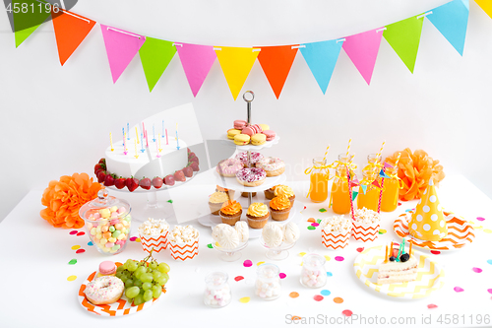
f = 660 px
range the orange paper pom pom near (68,200) to the yellow party hat with dots near (428,217): 102 cm.
the orange paper plate near (448,242) estimated length: 22 cm.
the yellow party hat with dots size along longest axis: 16 cm.
width of the orange paper pom pom near (68,200): 17 cm.
true width of the yellow party hat with dots: 9 cm.
true width of the bunch of grapes: 11 cm.
point-to-point distance the paper plate near (400,289)–the orange paper plate near (448,242): 26 cm.
the glass bottle of juice near (341,186) span: 17 cm.
